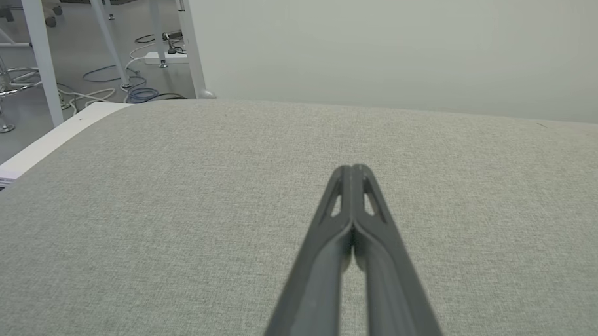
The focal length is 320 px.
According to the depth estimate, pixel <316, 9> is 60 centimeters from the camera.
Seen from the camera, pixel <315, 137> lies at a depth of 38 centimeters.
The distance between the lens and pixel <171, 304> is 23 centimeters.
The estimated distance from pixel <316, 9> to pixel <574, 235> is 55 centimeters.
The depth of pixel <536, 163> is 32 centimeters.
